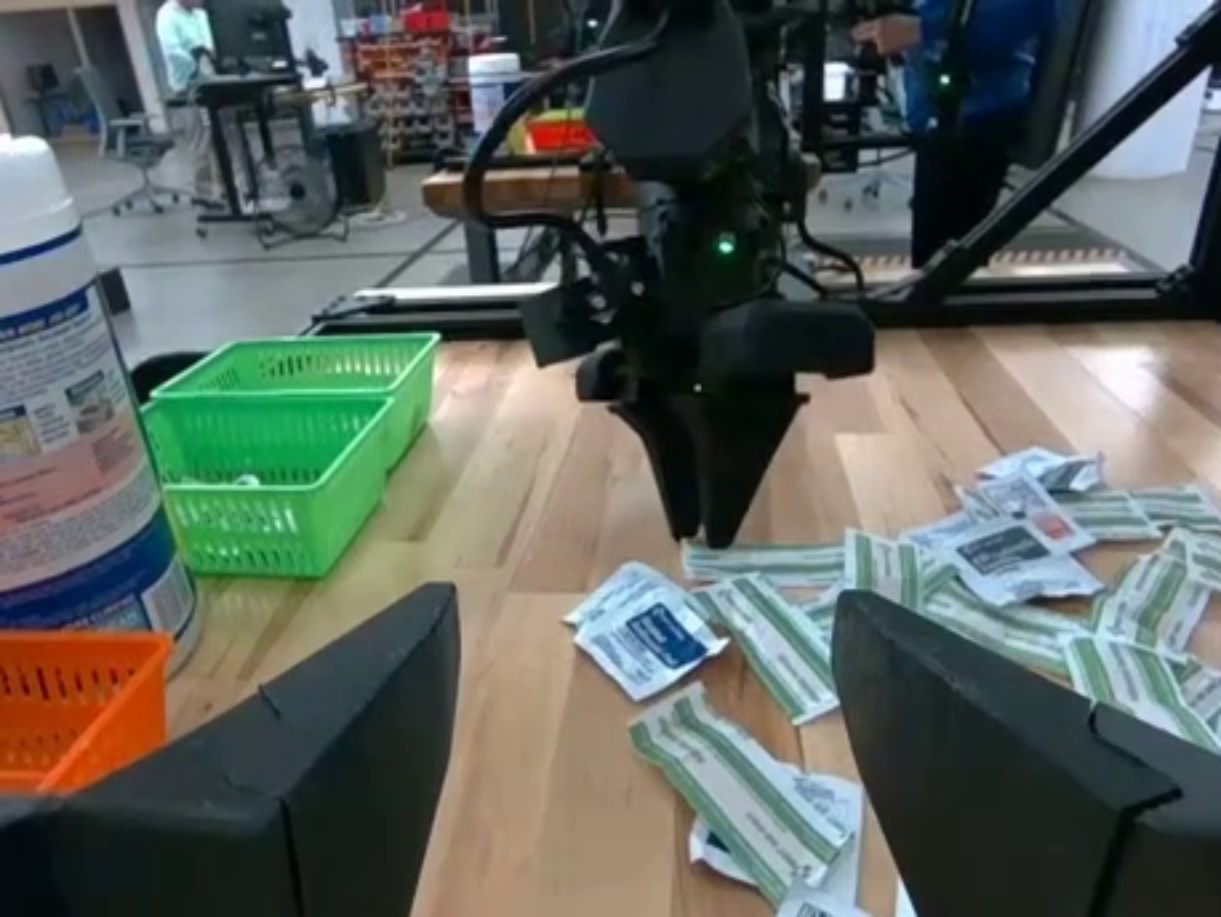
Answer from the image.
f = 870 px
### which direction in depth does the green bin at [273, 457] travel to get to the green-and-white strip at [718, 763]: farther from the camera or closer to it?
closer

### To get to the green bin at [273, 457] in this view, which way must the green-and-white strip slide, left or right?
left

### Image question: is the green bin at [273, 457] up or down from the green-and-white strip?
up

